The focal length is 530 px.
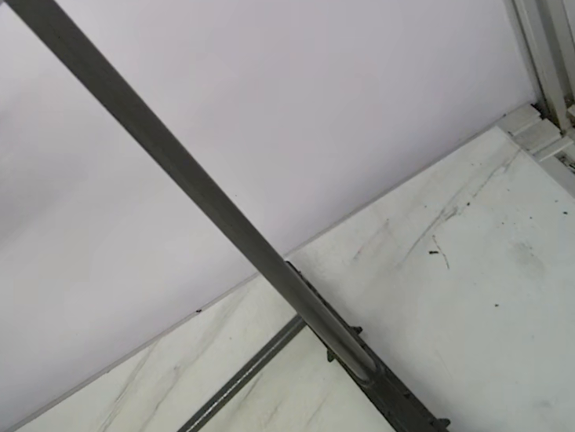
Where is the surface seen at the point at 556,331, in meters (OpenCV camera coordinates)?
(0.185, 0.076, 0.411)

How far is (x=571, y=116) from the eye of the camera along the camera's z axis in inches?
21.42

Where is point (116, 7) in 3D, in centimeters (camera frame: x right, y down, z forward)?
(-14.0, -15.7, 40.7)

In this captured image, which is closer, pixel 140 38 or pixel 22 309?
pixel 140 38

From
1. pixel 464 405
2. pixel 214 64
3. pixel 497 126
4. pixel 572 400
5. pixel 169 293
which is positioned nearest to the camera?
pixel 572 400

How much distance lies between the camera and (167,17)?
0.42 metres

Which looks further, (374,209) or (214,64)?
(374,209)

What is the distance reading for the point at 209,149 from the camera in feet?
1.66

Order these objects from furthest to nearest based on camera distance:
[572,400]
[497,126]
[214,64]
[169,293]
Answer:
1. [169,293]
2. [497,126]
3. [214,64]
4. [572,400]

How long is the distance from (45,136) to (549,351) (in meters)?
0.43

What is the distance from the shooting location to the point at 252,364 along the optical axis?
1.696ft

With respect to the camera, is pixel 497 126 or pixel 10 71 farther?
pixel 497 126

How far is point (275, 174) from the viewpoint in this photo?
54.2 centimetres

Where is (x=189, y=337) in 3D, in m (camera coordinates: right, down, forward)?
(-0.113, 0.125, 0.579)

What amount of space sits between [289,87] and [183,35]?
0.11 metres

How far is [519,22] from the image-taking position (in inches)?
19.55

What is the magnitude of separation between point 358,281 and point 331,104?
0.16 m

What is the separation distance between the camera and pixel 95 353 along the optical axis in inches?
24.80

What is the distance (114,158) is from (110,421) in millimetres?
279

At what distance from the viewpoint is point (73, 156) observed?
0.47m

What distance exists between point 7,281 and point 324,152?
1.193 feet

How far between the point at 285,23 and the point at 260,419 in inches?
12.81

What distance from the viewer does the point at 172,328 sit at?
2.044ft
